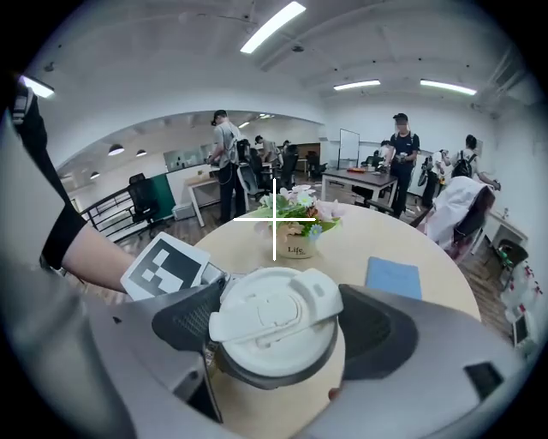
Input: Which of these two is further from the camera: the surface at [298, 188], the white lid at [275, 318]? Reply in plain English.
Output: The surface at [298, 188] is the more distant one.
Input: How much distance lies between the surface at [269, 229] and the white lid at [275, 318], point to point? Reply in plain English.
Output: 27.2cm or so.
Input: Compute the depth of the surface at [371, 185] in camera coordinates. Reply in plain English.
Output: Roughly 119.1cm from the viewpoint.
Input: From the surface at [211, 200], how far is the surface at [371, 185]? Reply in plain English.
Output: 312.1cm
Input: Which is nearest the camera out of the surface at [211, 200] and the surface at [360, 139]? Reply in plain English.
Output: The surface at [211, 200] is in front.
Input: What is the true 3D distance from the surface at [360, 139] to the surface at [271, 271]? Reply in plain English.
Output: They're about 533.3cm apart.
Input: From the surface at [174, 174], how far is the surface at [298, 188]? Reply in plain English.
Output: roughly 303.7cm
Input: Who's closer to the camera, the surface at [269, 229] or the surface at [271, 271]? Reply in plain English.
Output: the surface at [271, 271]
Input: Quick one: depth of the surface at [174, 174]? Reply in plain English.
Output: Roughly 220.6cm.
